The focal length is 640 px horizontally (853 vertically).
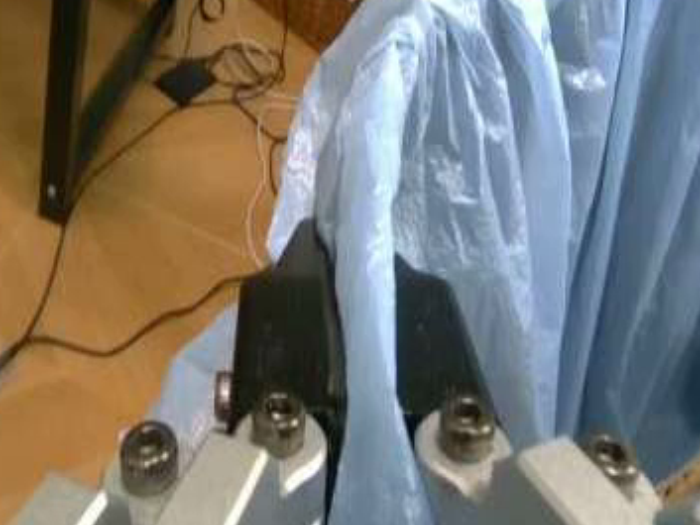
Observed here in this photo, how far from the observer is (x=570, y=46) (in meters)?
0.156

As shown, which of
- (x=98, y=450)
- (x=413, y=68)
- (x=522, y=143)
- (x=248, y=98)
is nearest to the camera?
(x=413, y=68)

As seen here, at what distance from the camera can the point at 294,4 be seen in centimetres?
199.5

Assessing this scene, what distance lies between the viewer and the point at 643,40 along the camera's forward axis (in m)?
0.162

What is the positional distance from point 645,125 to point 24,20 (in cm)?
171.2

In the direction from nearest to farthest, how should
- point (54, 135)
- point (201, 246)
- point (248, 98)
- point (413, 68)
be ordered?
point (413, 68) < point (54, 135) < point (201, 246) < point (248, 98)

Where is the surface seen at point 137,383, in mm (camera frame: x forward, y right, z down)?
(1058, -359, 154)

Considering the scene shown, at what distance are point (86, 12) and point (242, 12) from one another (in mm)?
994

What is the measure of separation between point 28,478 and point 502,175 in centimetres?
93.7

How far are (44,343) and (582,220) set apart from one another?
1044 millimetres

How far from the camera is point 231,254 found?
1.333m

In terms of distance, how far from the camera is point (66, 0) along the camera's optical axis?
0.983 m

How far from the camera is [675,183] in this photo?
17.0cm

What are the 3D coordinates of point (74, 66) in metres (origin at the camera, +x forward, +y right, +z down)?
(1.046, -0.468, -0.251)

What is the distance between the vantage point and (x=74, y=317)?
3.572 feet

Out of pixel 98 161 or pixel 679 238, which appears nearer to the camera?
pixel 679 238

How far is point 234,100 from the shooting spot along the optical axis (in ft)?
5.504

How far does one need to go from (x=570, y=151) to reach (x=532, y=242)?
0.022 m

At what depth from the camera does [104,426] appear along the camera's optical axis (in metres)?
0.987

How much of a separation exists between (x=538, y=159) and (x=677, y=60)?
0.046 metres

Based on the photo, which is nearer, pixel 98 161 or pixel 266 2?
pixel 98 161

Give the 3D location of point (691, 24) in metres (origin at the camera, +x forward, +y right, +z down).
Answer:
(0.162, 0.082, -0.043)
